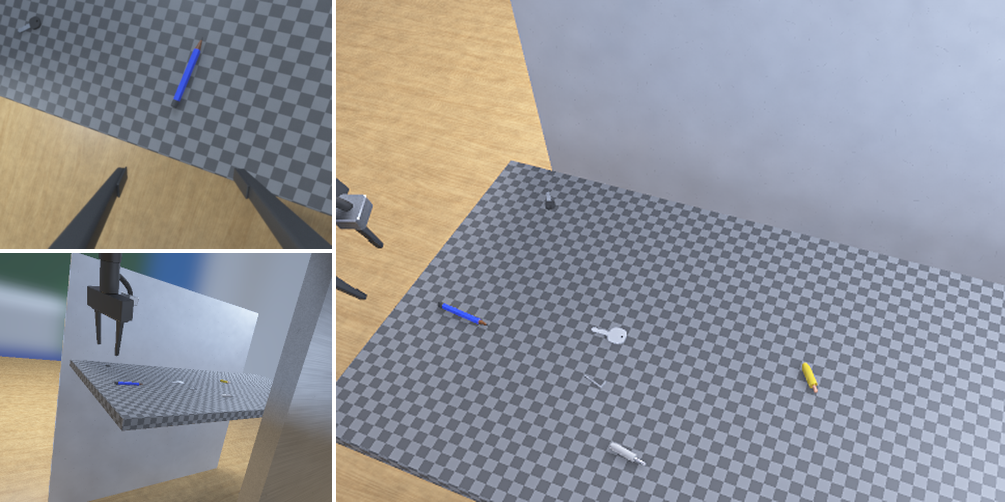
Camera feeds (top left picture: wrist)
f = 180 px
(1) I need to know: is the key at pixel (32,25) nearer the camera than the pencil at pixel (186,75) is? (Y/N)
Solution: N
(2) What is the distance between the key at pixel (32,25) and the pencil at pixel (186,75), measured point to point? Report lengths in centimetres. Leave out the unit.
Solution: 26.7
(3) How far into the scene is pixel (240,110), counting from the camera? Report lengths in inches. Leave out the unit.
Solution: 9.1
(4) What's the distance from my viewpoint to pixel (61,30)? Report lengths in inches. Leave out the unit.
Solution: 11.0
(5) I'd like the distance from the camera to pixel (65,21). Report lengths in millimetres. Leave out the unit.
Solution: 278
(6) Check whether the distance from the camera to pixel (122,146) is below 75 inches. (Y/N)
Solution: Y
